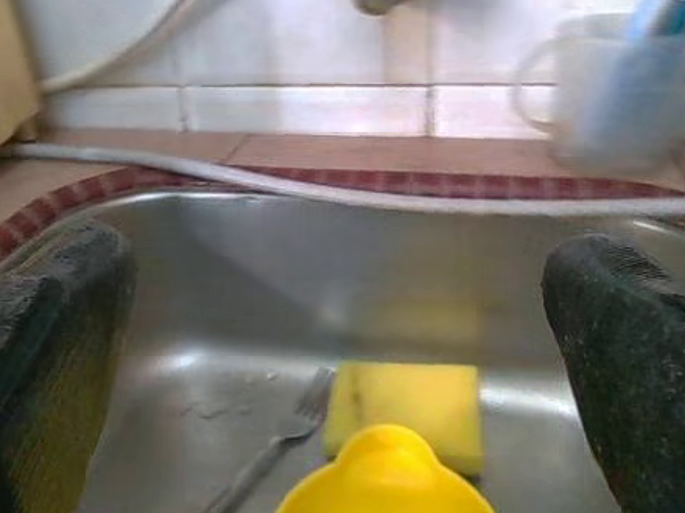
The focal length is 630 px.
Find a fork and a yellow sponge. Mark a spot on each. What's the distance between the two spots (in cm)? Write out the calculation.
Fork: at (296, 426), depth ≈ 42.3 cm
Yellow sponge: at (432, 398), depth ≈ 39.4 cm
Gap across the image ≈ 8.9 cm
Depth gap = 42.3 - 39.4 = 2.9 cm
Total distance = √(gap across the image² + depth gap²) = √(8.9² + 2.9²) = 9.4 cm
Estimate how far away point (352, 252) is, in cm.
39.9
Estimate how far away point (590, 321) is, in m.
0.09
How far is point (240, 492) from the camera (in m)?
0.39
